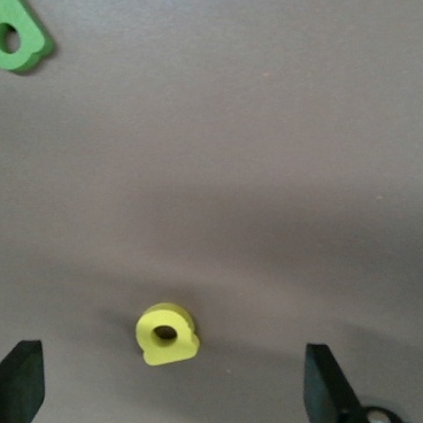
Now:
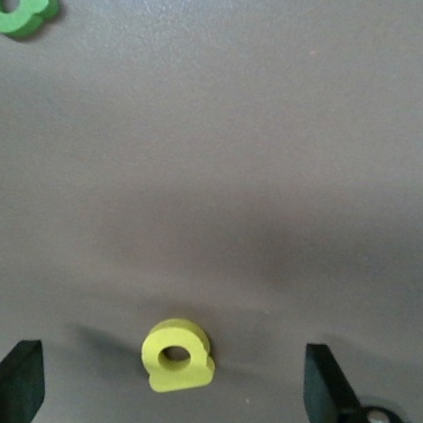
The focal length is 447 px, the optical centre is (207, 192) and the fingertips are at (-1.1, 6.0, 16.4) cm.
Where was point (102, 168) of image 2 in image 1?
[96, 178]
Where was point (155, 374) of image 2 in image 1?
[148, 350]
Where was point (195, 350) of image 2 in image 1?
[181, 329]
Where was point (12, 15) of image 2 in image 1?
[14, 55]
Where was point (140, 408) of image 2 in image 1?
[138, 379]
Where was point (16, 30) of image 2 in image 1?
[18, 67]
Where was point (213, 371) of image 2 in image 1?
[197, 346]
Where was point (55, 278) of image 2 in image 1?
[60, 271]
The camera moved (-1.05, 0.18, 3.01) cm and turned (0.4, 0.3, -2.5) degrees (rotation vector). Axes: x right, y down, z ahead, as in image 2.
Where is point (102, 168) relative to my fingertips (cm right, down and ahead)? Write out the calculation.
In image 1: (96, 178)
Lens distortion: small
Corrected for the turn = (96, 178) rotated by (-0.4, -0.3, 2.5) degrees = (94, 176)
Parallax in x = 94 - 102 = -8 px, too small to triangulate
Depth ~ 15.9 cm
Right of the camera = (x - centre x) * depth / focal length = (102 - 207) * 15.9 / 447 = -3.7 cm
Down from the camera = (y - centre y) * depth / focal length = (168 - 192) * 15.9 / 447 = -0.9 cm
From the fingertips = (right, down, depth) - fingertips = (-3.7, -0.9, 15.9) - (-1.1, 6.0, 16.4) = (-2.6, -6.9, -0.5) cm
Would the fingertips close on that exact spot? no
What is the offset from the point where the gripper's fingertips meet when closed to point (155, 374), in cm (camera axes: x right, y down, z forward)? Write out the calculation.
In image 1: (148, 350)
Lens distortion: small
Corrected for the turn = (148, 350) rotated by (-0.4, -0.3, 2.5) degrees = (139, 351)
Parallax in y = 351 - 374 = -23 px
Pixels from centre = 351 - 192 = 159 px
Depth = (focal length * move down - pixels from centre * move ahead) / parallax = (447 * 0.18 - 159 * 3.01) / (-23) = (80.46 - 478.59) / (-23) = -398.13 / (-23) = 17.3 cm
Right of the camera = (x - centre x) * depth / focal length = (155 - 207) * 17.3 / 447 = -2.0 cm
Down from the camera = (y - centre y) * depth / focal length = (374 - 192) * 17.3 / 447 = 7.0 cm
From the fingertips = (right, down, depth) - fingertips = (-2.0, 7.0, 17.3) - (-1.1, 6.0, 16.4) = (-0.9, 1.0, 0.9) cm
Would the fingertips close on that exact spot? maybe
